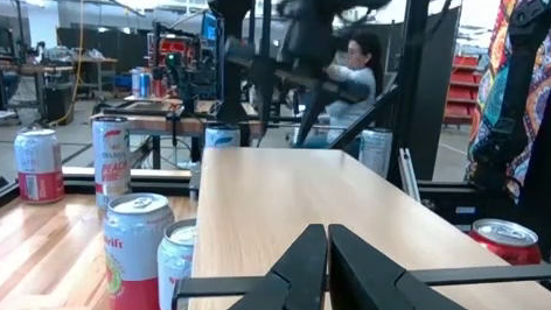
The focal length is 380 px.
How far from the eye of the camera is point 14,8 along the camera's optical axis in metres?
4.771

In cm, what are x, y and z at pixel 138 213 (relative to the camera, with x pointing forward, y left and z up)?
(35.2, 12.6, -5.5)

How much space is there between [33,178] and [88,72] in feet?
15.463

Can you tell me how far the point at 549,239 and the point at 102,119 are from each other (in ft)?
8.901

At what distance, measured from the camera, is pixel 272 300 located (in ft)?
0.202

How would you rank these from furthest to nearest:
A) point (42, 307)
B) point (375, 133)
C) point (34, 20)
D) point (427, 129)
point (34, 20) > point (427, 129) > point (375, 133) > point (42, 307)

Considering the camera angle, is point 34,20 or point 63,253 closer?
point 63,253

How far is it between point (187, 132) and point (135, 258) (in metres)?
1.481

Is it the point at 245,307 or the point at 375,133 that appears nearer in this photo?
the point at 245,307

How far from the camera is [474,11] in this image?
157.16 inches

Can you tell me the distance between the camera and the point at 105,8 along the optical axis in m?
4.653

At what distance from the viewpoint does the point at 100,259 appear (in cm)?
50.3

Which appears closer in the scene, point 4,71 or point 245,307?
point 245,307

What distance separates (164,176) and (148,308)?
0.487 metres

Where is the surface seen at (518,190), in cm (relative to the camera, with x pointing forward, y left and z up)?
(240.2, -161.2, -23.4)

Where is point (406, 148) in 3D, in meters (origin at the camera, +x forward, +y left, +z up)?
(0.781, -0.275, 0.013)

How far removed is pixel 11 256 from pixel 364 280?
0.568 meters

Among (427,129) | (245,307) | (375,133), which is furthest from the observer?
(427,129)

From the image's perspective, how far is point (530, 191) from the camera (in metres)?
2.431

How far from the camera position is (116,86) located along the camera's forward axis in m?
4.840

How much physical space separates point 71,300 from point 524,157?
2.643 m

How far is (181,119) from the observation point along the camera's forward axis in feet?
5.887

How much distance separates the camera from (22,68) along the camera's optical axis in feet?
15.969
